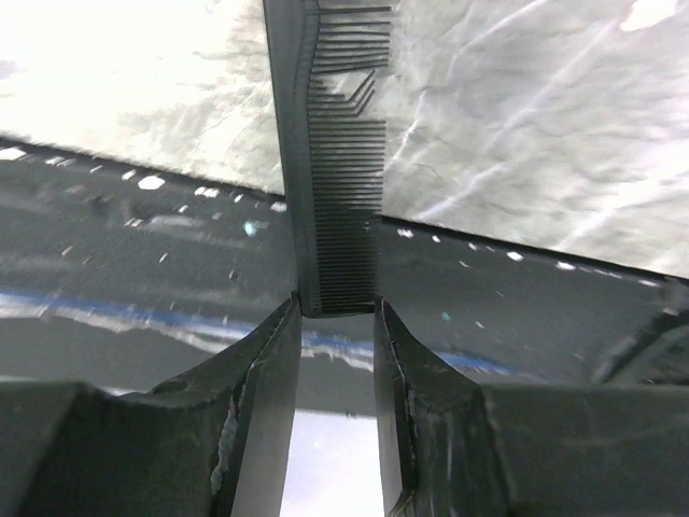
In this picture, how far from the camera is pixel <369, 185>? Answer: roughly 12.4 cm
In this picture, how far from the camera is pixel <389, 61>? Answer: roughly 10.5 cm
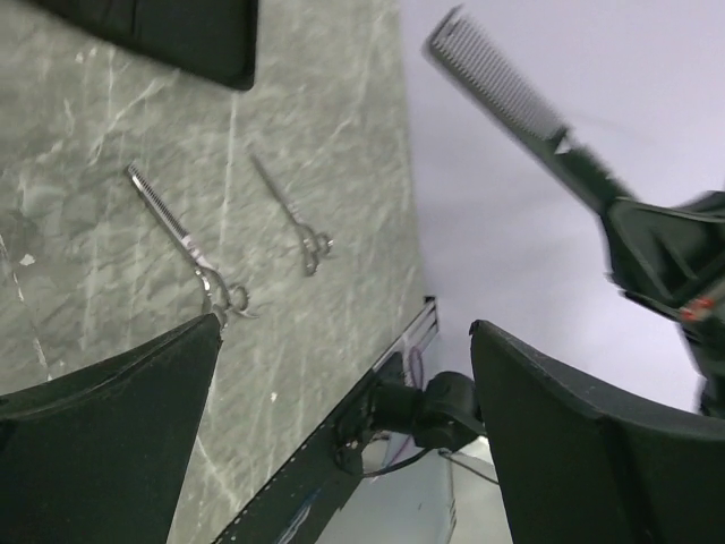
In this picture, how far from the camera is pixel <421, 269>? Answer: roughly 78.6 cm
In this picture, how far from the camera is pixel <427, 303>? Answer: roughly 82.1 cm
